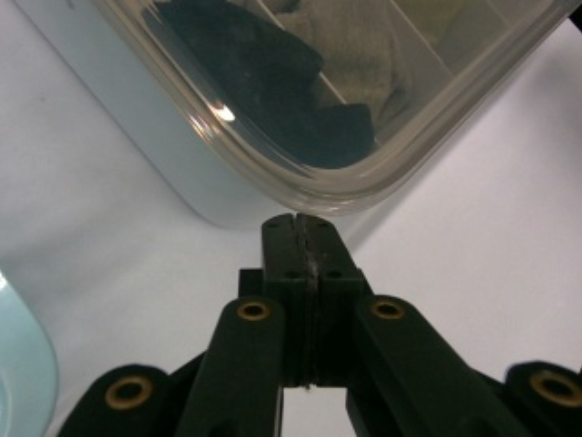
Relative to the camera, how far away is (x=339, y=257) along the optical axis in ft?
0.29

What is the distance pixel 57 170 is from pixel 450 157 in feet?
0.69

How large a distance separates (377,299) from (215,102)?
6.4cm

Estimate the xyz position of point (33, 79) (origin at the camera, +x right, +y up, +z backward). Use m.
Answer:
(-0.111, 0.060, -0.161)

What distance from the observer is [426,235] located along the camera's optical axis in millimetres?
221

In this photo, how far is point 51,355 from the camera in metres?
0.07

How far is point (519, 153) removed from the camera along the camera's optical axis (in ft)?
0.89

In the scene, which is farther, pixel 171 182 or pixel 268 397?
pixel 171 182

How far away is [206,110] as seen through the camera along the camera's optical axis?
103 mm

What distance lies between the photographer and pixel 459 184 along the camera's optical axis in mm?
241

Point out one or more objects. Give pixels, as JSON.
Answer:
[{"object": "dark cloth", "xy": [260, 73]}]

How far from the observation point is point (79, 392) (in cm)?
14.1

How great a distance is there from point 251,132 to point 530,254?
216 mm

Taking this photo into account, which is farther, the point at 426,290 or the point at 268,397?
the point at 426,290

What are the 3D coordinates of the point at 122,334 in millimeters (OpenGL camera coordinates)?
(-67, -46, -151)

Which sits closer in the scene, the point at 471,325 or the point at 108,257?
the point at 108,257

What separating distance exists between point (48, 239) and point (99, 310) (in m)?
0.04

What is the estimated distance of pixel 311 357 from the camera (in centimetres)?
8.1
